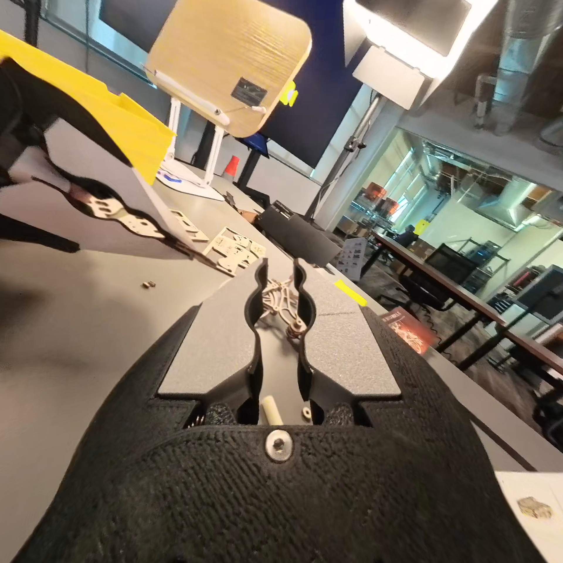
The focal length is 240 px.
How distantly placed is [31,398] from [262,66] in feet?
1.94

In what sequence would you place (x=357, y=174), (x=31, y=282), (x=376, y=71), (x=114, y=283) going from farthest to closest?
1. (x=357, y=174)
2. (x=376, y=71)
3. (x=114, y=283)
4. (x=31, y=282)

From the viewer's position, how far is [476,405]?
1.275ft

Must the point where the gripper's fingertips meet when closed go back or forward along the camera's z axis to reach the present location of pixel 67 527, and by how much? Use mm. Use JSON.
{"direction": "back", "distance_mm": 111}

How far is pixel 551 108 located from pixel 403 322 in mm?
4998

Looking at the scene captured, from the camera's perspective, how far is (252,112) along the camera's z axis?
45.7 centimetres

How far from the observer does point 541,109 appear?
3302 millimetres

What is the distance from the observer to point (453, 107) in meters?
4.02

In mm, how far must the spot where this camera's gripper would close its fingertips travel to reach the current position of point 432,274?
2124

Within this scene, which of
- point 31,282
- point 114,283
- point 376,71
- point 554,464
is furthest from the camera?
point 376,71

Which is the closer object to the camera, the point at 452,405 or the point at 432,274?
the point at 452,405

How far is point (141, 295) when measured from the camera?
21.7cm

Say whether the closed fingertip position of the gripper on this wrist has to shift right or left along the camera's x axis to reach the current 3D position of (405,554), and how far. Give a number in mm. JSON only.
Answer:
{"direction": "right", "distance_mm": 20}

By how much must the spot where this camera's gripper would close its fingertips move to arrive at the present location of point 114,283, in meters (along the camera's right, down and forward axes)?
(-0.150, 0.015, 0.059)

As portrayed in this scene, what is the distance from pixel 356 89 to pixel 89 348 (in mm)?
2520

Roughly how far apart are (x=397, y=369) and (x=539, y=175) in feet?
17.38

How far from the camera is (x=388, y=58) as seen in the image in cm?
59.7

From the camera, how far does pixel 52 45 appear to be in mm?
1752

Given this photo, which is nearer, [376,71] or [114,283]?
[114,283]

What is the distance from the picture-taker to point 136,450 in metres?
0.05

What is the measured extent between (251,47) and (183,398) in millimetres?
635

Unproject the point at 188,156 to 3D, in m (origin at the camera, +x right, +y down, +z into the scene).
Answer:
(-1.001, -1.345, 2.540)

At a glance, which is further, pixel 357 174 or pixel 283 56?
pixel 357 174

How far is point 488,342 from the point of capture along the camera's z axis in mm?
1991

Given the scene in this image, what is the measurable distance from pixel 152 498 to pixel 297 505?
26mm

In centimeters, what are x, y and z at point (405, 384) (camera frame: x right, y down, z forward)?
(3.5, 2.9, 6.6)

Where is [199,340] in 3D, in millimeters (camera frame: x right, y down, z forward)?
(-28, 20, 80)
